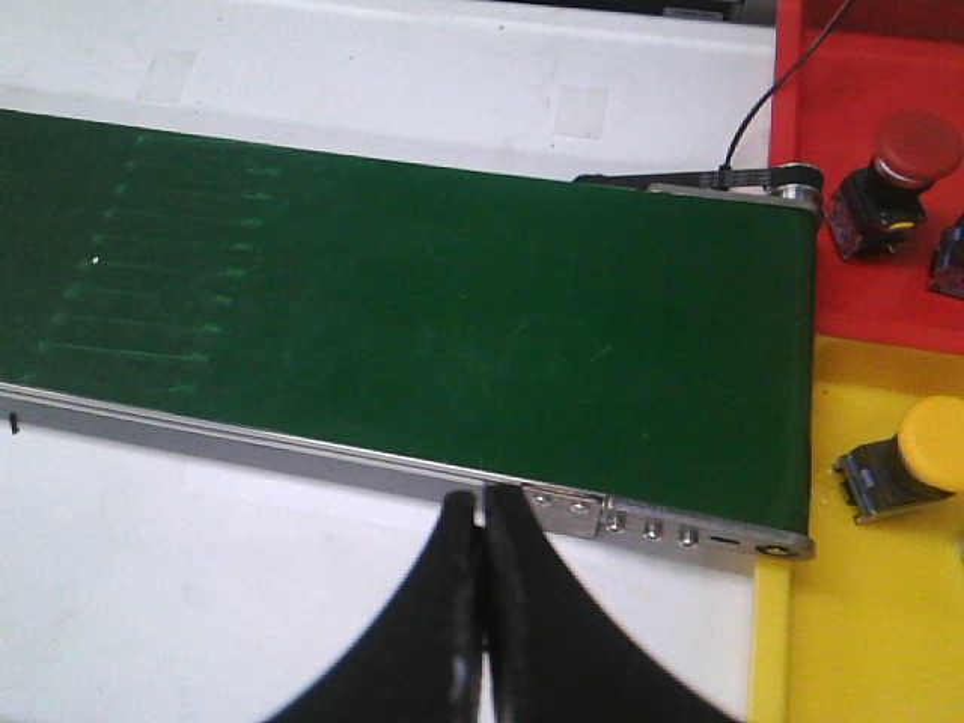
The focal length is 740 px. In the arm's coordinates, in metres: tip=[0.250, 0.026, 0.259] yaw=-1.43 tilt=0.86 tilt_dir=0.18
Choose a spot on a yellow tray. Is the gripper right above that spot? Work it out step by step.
Yellow tray: pixel (859, 625)
Going straight down, the gripper lands at: (529, 680)
Offset right in the image ≈ 0.146 m
Offset up in the image ≈ 0.019 m
Image right, in the arm's axes = (cos(yaw), sin(yaw)) = (cos(-1.43), sin(-1.43)) = (0.140, -0.990)
Image up, in the arm's axes = (-sin(yaw), cos(yaw)) = (0.990, 0.140)
Move = offset right × image right + offset up × image up = 0.146 × (0.140, -0.990) + 0.019 × (0.990, 0.140) = (0.039, -0.142) m
Goal = tip + move = (0.250, 0.026) + (0.039, -0.142) = (0.289, -0.116) m
Length of the move = √(0.039² + (-0.142)²) = 0.147 m
Lined up (within 0.02 m)? 0.147 ≥ 0.02, so no
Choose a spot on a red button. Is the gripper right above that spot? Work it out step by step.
Red button: pixel (919, 143)
Going straight down, the gripper lands at: (529, 680)
Offset right in the image ≈ 0.192 m
Offset up in the image ≈ 0.213 m
Image right, in the arm's axes = (cos(yaw), sin(yaw)) = (cos(-1.43), sin(-1.43)) = (0.140, -0.990)
Image up, in the arm's axes = (-sin(yaw), cos(yaw)) = (0.990, 0.140)
Move = offset right × image right + offset up × image up = 0.192 × (0.140, -0.990) + 0.213 × (0.990, 0.140) = (0.238, -0.160) m
Goal = tip + move = (0.250, 0.026) + (0.238, -0.160) = (0.488, -0.134) m
Length of the move = √(0.238² + (-0.160)²) = 0.287 m
Lined up (within 0.02 m)? 0.287 ≥ 0.02, so no
